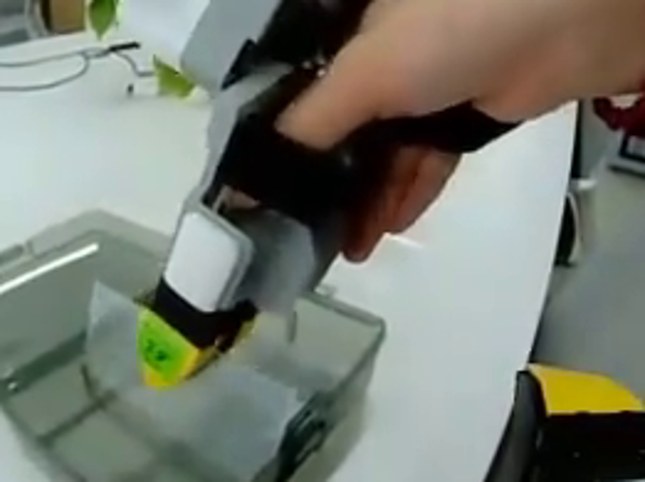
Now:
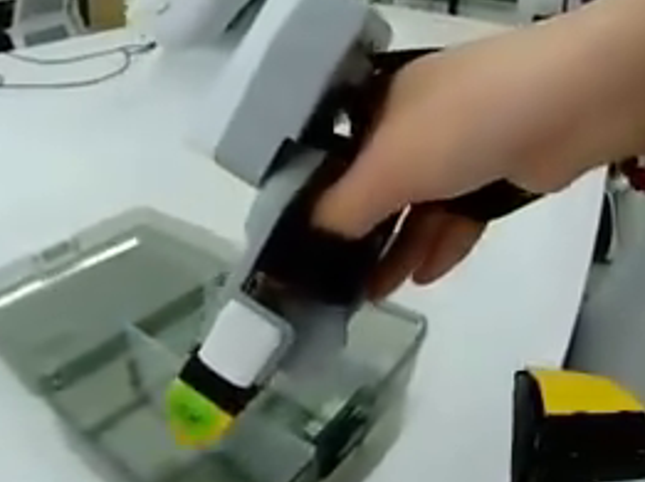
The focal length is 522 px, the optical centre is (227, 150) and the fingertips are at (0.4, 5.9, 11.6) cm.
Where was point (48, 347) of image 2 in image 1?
[3, 351]
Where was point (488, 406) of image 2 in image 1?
[448, 414]
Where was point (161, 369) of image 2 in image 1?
[117, 371]
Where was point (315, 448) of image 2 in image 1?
[275, 449]
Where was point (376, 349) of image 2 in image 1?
[332, 354]
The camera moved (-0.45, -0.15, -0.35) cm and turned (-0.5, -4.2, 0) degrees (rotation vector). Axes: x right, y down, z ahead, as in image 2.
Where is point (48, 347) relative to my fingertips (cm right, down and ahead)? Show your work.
Same point in image 1: (3, 351)
Lens distortion: too large to triangulate
Depth ≈ 25.0 cm
Right of the camera ≈ -9.5 cm
Down from the camera ≈ 10.4 cm
From the fingertips = (right, down, depth) - fingertips = (-9.5, 10.4, 25.0) - (0.4, 5.9, 11.6) = (-9.9, 4.5, 13.4) cm
Would closing now pinch that exact spot? no
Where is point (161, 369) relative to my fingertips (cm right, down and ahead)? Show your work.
Same point in image 1: (117, 371)
Lens distortion: too large to triangulate
Depth ≈ 22.8 cm
Right of the camera ≈ -3.1 cm
Down from the camera ≈ 10.3 cm
From the fingertips = (right, down, depth) - fingertips = (-3.1, 10.3, 22.8) - (0.4, 5.9, 11.6) = (-3.5, 4.4, 11.2) cm
Would closing now pinch that exact spot? no
